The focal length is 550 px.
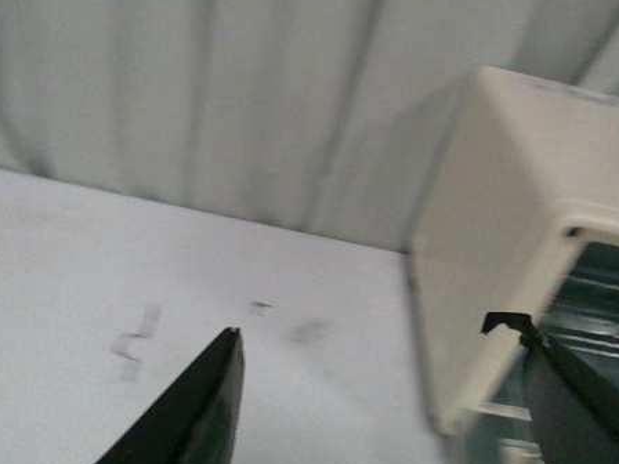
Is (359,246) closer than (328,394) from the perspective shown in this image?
No

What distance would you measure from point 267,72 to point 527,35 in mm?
202

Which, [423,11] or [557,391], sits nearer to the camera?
[557,391]

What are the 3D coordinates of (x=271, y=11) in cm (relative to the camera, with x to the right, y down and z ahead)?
(-2.8, -16.2, 40.0)

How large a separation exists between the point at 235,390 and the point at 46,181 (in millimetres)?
498

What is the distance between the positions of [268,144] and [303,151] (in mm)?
30

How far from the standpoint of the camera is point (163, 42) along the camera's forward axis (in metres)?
0.421

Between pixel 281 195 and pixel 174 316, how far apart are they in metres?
0.146

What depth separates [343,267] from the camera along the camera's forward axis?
0.522m

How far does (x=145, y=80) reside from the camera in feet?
1.454

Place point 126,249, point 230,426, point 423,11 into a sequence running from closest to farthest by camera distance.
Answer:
1. point 230,426
2. point 423,11
3. point 126,249

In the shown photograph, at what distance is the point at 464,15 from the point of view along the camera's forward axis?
1.295ft

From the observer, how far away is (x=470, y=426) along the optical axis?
1.306ft

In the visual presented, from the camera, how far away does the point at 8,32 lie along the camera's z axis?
42.6 centimetres

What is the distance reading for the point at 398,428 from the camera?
39.0cm

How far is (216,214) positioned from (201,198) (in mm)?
23

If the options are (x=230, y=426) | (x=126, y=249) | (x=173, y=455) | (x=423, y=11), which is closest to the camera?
(x=173, y=455)

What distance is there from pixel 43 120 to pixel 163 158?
105 mm

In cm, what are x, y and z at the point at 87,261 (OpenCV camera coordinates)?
(-18.3, 2.4, 45.9)

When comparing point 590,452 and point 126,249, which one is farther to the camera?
point 126,249

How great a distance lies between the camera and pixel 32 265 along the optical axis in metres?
0.442

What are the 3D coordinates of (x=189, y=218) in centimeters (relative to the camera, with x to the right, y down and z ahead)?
(-11.3, -1.3, 52.7)

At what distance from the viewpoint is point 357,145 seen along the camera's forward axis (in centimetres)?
46.4
